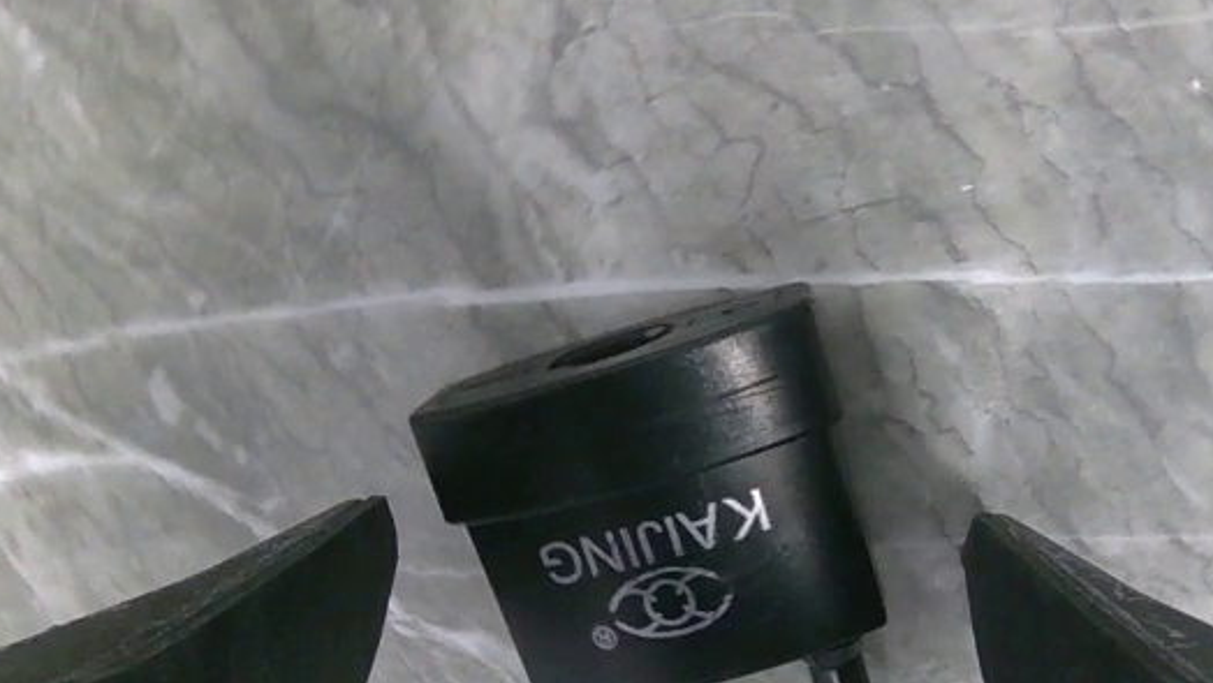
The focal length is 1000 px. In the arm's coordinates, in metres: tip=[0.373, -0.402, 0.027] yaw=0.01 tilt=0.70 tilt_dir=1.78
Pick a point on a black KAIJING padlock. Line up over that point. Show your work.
Black KAIJING padlock: pixel (630, 459)
Where the gripper would land: (678, 531)
Offset right in the image ≈ -0.002 m
Offset up in the image ≈ 0.015 m
Image right, in the arm's axes = (cos(yaw), sin(yaw)) = (cos(0.01), sin(0.01)) = (1.000, 0.010)
Image up, in the arm's axes = (-sin(yaw), cos(yaw)) = (-0.010, 1.000)
Move = offset right × image right + offset up × image up = -0.002 × (1.000, 0.010) + 0.015 × (-0.010, 1.000) = (-0.002, 0.015) m
Target = tip + move = (0.373, -0.402) + (-0.002, 0.015) = (0.371, -0.387) m
Length of the move = √((-0.002)² + 0.015²) = 0.015 m
Already lined up (within 0.02 m)? 0.015 < 0.02, so yes
